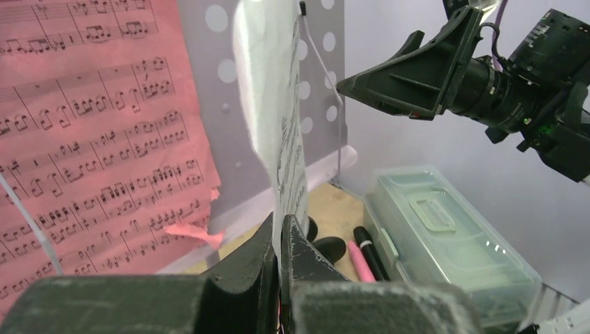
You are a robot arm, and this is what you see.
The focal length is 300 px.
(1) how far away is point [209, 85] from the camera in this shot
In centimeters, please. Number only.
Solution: 25.9
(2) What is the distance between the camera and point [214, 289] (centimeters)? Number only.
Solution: 3.8
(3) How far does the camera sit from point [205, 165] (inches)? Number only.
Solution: 10.7
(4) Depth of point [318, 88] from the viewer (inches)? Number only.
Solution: 13.4
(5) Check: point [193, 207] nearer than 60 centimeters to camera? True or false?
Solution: True
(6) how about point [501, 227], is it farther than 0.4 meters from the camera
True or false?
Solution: True
